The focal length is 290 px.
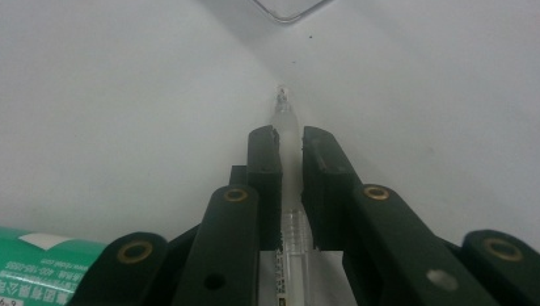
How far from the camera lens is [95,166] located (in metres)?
0.115

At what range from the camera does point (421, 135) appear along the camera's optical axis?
0.388 ft

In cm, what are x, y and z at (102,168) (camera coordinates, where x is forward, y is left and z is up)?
(11.4, 6.7, -0.6)

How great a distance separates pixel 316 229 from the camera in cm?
8.2

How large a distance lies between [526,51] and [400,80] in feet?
0.211

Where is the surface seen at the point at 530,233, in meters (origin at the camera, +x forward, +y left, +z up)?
(0.103, -0.094, -0.029)

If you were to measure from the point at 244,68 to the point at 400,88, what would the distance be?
0.234 ft

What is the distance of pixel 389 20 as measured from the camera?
0.472ft

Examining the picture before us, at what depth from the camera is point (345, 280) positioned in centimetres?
9.2

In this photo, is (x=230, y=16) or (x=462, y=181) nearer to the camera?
(x=462, y=181)

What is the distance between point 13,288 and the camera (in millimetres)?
74

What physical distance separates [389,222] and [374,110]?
2.81 inches

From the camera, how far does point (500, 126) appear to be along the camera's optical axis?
120 millimetres

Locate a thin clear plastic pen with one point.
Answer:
(291, 193)

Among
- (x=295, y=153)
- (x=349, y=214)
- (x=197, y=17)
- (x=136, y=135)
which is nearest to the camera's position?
(x=349, y=214)

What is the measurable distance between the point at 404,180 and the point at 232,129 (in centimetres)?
7.2

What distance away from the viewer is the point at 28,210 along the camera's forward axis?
108mm

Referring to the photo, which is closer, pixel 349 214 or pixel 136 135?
pixel 349 214
